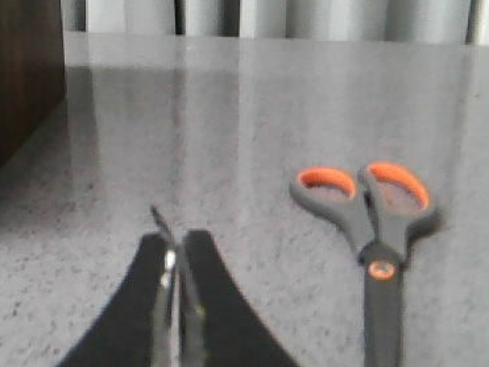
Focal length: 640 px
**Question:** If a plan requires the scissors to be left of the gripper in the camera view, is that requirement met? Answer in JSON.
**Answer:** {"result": "no"}

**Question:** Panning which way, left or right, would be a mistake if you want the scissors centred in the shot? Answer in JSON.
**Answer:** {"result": "left"}

